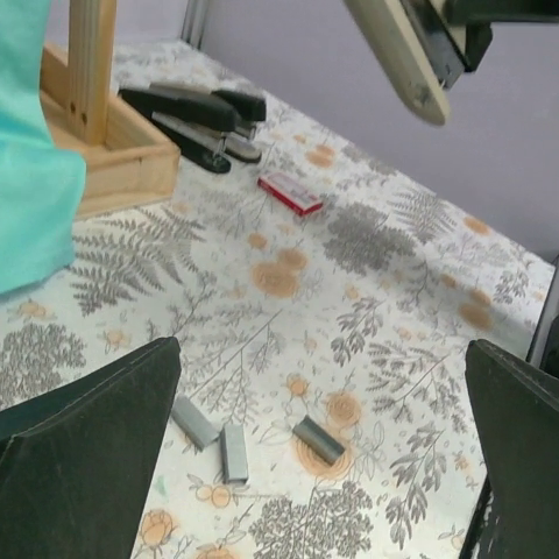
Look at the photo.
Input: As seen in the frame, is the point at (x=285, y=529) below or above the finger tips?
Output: In the frame, the point at (x=285, y=529) is below the finger tips.
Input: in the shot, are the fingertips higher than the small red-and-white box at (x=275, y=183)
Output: No.
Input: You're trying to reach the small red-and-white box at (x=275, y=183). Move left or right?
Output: Going by the photo, left.
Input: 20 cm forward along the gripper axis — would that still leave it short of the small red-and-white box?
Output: yes
